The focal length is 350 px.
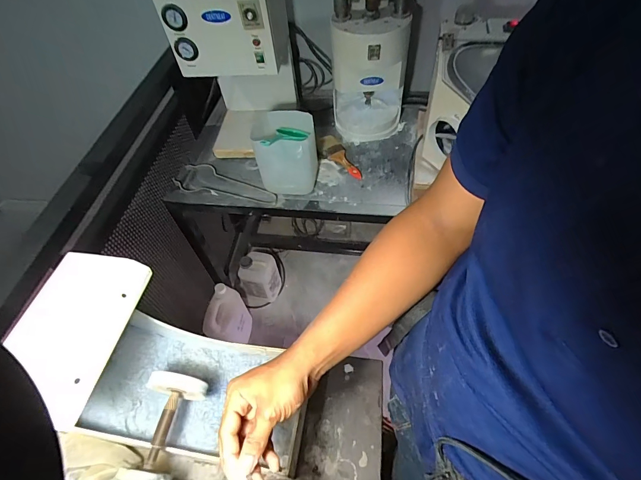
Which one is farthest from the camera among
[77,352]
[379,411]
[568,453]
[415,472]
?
[379,411]

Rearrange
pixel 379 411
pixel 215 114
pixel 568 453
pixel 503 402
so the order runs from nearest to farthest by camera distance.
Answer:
pixel 568 453 → pixel 503 402 → pixel 379 411 → pixel 215 114

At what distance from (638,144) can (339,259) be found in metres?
1.455

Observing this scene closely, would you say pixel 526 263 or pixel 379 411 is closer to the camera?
pixel 526 263

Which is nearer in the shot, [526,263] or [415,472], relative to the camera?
[526,263]

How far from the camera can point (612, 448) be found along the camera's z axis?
227mm

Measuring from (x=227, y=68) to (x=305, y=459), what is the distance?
2.732 feet

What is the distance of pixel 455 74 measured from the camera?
2.381ft

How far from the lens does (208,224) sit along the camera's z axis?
1408 mm

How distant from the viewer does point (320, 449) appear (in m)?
0.593

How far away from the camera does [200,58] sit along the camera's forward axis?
810 mm

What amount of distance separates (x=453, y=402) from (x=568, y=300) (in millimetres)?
172

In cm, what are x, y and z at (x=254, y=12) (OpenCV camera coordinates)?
(-13.7, -47.4, 73.0)

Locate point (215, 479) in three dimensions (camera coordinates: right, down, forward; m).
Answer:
(-0.174, 0.396, 0.580)

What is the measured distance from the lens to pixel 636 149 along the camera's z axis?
0.188 metres

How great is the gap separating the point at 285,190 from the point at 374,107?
405mm

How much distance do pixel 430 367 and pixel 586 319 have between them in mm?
197

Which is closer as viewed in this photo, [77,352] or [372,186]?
[77,352]

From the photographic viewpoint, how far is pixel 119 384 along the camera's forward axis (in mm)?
597

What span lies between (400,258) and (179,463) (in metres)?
0.501

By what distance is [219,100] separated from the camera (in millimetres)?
1130

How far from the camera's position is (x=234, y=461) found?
1.226 feet

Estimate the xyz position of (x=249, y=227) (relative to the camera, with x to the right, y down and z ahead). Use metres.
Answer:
(-0.341, -0.059, 1.688)
